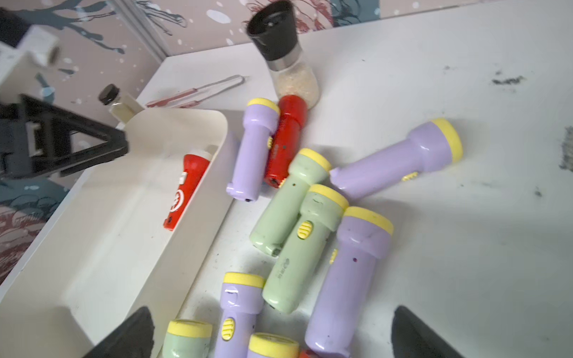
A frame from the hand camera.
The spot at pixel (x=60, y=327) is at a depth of 33 cm.
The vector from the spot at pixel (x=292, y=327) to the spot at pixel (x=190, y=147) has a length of 33 cm.
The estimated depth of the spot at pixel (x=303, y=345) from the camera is 22 cm.
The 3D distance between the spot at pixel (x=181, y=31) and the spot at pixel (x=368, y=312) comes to 75 cm.
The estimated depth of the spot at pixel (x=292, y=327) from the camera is 24 cm.
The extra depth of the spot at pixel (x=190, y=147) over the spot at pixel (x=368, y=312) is 21 cm.
